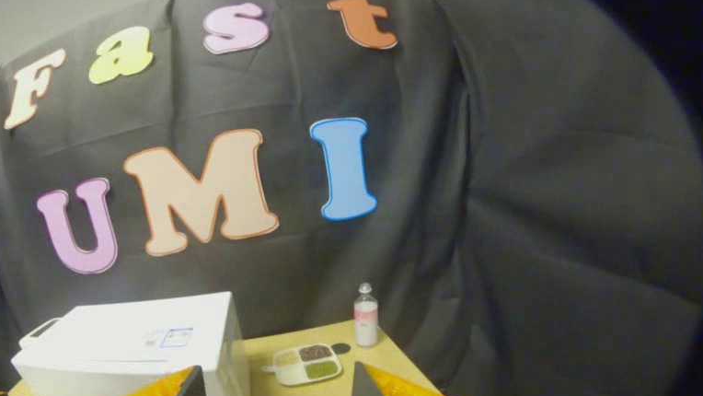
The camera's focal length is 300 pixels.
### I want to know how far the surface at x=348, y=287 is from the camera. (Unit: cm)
83.5 cm.

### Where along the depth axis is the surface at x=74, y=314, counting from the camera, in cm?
38.7 cm.

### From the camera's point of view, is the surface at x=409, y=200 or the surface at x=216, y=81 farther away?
The surface at x=409, y=200.

